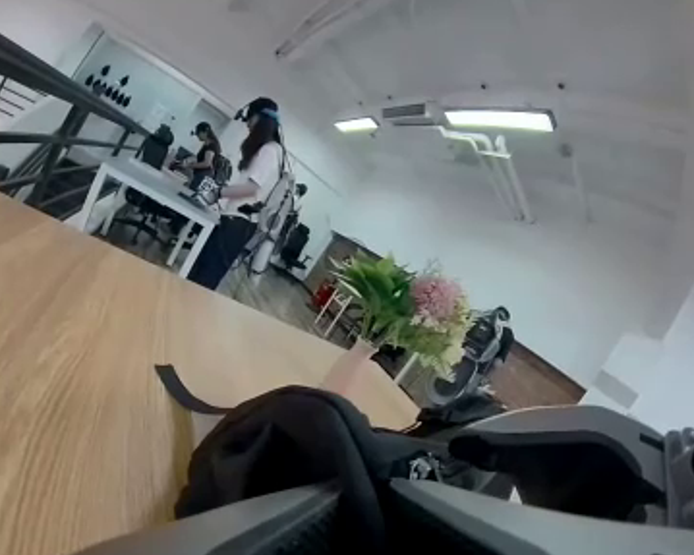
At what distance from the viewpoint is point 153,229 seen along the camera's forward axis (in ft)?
9.931

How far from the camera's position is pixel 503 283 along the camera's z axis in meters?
3.210

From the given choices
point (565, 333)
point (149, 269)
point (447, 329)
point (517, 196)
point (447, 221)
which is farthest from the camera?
point (447, 221)

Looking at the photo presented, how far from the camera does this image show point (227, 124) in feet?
18.634

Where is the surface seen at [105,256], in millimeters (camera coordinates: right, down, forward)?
(-443, -58, 464)

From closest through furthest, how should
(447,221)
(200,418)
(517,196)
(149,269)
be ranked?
(200,418)
(149,269)
(517,196)
(447,221)

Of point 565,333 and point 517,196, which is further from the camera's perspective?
point 517,196

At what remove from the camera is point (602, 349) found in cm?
216.4

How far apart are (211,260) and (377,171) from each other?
4.933 meters

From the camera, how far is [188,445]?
0.227m

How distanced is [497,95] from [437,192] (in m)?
1.987

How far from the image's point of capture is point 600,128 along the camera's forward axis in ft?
6.514

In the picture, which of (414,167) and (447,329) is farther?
(414,167)

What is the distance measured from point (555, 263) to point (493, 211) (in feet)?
3.893

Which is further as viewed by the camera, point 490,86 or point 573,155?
point 490,86

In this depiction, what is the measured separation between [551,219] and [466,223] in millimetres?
1152

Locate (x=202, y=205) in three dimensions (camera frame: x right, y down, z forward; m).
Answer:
(-0.986, -0.516, 1.931)

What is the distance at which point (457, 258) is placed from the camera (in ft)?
12.552

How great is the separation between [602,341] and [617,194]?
150.4 centimetres

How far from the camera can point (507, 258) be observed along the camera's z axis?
3.322m

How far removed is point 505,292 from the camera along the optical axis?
10.321 feet

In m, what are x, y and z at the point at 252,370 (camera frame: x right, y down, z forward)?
(-0.154, 0.145, 0.440)

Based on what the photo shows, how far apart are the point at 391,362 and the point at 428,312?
126.50 inches
